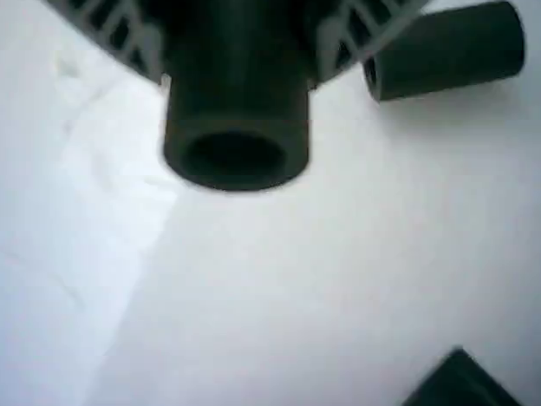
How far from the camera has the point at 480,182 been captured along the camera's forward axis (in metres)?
0.21

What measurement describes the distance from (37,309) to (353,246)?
0.637 feet

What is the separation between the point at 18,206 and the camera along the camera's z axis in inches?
8.52

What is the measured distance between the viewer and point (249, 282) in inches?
9.20

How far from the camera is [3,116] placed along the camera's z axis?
0.20 metres

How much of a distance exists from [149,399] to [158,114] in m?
0.19

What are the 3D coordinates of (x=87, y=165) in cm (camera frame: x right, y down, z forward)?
(-9.6, -2.0, 20.8)

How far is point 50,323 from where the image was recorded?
0.24 metres

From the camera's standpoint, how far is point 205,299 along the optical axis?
238 millimetres

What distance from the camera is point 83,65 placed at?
0.19 m

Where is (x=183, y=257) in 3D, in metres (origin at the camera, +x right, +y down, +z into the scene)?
(-0.051, 0.031, 0.228)

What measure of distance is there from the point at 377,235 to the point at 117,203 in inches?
5.74

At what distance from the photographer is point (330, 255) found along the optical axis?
0.23 meters

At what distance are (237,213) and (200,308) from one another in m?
0.07
